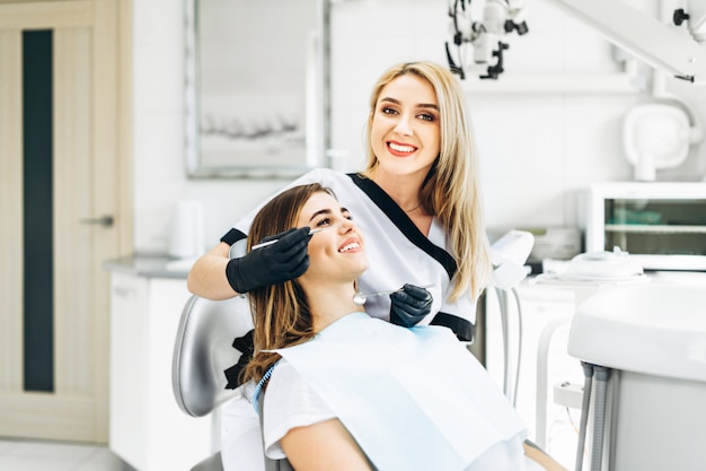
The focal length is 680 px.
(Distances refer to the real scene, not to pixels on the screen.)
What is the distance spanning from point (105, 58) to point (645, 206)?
2428 millimetres

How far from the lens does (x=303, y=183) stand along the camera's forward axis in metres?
1.42

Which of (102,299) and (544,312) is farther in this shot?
(102,299)

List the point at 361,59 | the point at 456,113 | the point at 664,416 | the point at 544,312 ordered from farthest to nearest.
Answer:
1. the point at 361,59
2. the point at 544,312
3. the point at 456,113
4. the point at 664,416

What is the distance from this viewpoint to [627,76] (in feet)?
8.99

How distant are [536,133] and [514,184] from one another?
0.76ft

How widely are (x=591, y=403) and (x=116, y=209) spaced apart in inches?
104

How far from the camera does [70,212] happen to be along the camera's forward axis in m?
3.25

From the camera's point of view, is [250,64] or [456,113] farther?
[250,64]

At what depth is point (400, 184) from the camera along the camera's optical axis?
146 cm

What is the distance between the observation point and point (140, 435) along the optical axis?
262 centimetres

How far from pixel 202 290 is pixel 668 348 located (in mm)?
839

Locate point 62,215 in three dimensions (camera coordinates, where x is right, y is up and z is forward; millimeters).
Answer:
(-1382, 97, 3256)

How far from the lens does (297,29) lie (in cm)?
299

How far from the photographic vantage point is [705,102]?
9.23 feet

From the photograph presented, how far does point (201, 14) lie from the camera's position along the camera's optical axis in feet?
10.1

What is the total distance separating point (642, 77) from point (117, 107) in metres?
2.30

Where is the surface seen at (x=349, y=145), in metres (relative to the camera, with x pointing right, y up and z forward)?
(-0.02, 0.40, 3.01)

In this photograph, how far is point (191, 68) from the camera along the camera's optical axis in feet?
10.2

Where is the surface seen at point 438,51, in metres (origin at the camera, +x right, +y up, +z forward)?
(0.36, 0.79, 2.93)

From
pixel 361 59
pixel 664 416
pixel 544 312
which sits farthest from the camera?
pixel 361 59

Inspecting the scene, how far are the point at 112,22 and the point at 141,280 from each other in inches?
51.9
